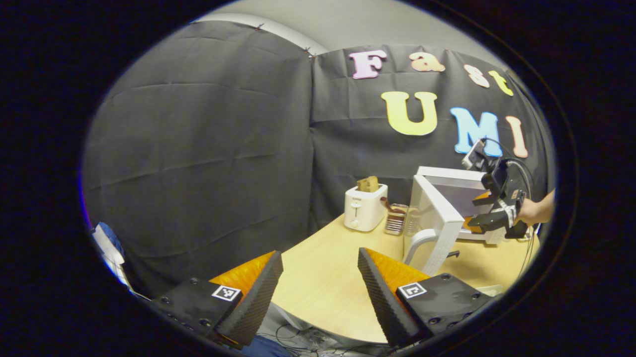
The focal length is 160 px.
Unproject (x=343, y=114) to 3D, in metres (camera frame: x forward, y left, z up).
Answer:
(0.974, -0.171, 0.488)

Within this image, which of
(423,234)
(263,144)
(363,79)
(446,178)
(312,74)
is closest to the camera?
(423,234)

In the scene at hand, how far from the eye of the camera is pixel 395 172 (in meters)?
0.88

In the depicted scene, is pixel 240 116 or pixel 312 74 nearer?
pixel 240 116

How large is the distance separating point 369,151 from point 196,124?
3.054 ft

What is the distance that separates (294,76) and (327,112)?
1.251ft

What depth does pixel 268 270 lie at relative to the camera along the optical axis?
0.318 ft

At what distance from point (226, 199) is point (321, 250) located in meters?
0.46

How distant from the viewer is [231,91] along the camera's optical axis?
1.785ft

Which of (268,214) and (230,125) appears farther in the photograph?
(268,214)

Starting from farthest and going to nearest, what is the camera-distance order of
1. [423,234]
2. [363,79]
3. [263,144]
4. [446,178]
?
[363,79] → [263,144] → [446,178] → [423,234]

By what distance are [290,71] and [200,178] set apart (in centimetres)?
90.8

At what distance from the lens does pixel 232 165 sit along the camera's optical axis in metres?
0.61

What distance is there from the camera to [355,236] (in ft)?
1.88

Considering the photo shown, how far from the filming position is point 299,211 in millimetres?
1005

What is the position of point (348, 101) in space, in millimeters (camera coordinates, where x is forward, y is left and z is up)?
(944, -205, 588)

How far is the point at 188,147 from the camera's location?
17.35 inches

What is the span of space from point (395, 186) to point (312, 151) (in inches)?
23.78

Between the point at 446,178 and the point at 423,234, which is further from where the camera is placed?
the point at 446,178

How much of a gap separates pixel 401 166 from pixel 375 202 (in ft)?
1.42

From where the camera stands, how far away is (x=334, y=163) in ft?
3.47

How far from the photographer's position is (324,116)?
1.03 metres

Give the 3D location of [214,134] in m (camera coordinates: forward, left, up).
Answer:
(0.528, 0.422, 0.206)
